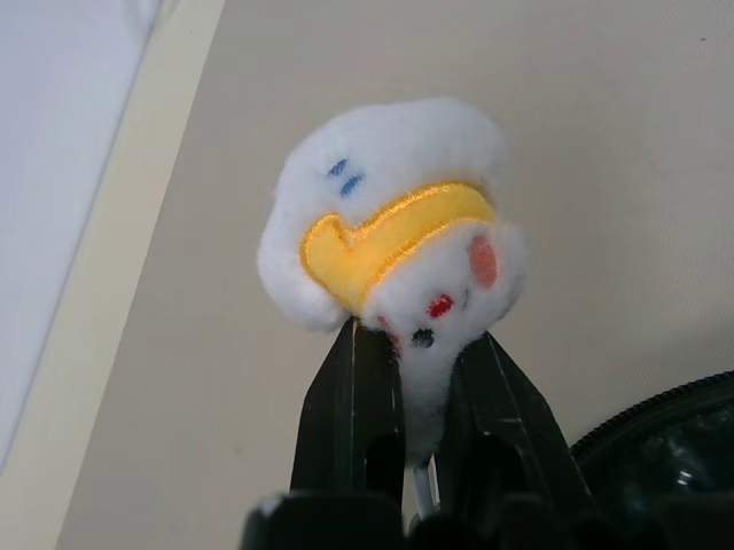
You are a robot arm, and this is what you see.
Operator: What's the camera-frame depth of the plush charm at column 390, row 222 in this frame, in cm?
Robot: Approximately 7.1 cm.
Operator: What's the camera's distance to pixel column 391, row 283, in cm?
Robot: I'd say 6.8 cm.
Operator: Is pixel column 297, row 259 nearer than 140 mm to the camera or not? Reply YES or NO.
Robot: YES
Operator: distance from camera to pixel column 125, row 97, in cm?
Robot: The depth is 38.7 cm.
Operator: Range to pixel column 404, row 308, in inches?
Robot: Close to 2.6 in.
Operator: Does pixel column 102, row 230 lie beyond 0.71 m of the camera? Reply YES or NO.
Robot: NO
